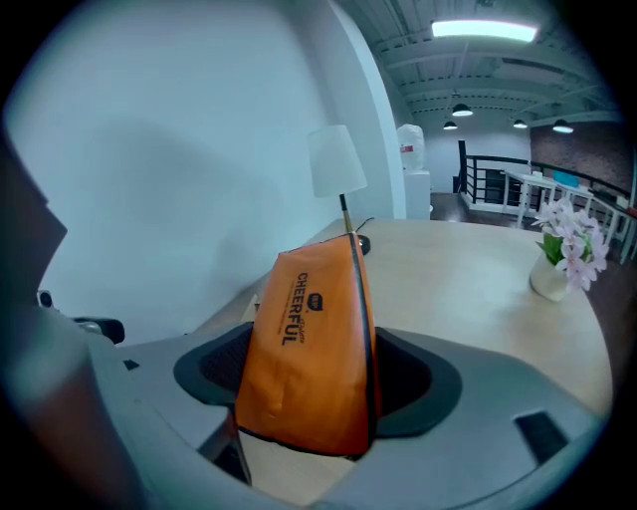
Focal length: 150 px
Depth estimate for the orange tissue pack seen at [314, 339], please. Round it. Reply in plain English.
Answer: The orange tissue pack seen at [314, 339] appears at a camera distance of 8 centimetres.
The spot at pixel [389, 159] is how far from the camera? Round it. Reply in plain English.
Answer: From the viewpoint of this photo, the spot at pixel [389, 159] is 78 centimetres away.
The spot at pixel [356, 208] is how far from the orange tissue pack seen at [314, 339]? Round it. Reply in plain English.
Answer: A string stretched from the orange tissue pack seen at [314, 339] to the spot at pixel [356, 208] would measure 104 centimetres.
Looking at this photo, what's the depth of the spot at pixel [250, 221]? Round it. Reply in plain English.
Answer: Looking through the camera, the spot at pixel [250, 221] is about 47 centimetres away.
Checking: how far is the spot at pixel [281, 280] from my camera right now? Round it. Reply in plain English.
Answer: From the lens, the spot at pixel [281, 280] is about 11 centimetres away.
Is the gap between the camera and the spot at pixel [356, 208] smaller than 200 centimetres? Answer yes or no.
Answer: Yes.
